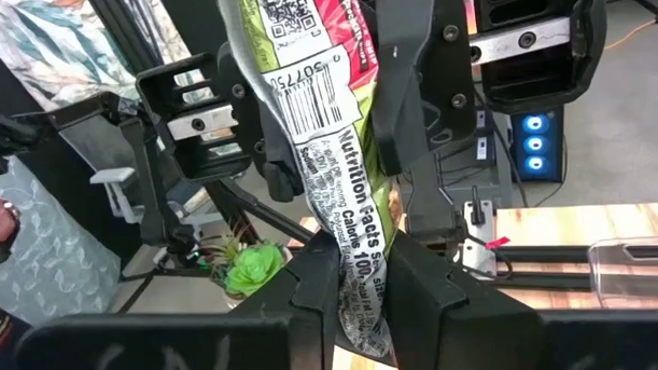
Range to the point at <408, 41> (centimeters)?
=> It's 10.8 centimetres away.
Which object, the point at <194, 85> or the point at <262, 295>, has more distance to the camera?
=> The point at <194, 85> is more distant.
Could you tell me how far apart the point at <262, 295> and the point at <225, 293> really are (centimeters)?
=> Estimated: 54.1 centimetres.
